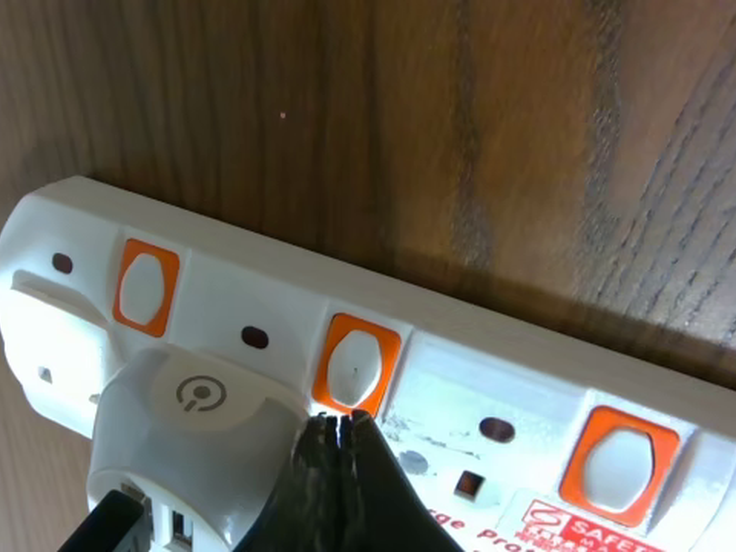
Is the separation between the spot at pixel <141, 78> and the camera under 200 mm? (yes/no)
Yes.
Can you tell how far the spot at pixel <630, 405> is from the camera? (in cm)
10.1 cm.
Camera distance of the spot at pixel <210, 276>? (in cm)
11.2 cm.
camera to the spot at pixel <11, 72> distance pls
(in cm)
12.8 cm.
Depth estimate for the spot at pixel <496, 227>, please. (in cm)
11.1 cm.
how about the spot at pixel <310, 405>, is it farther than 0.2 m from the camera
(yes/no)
No.
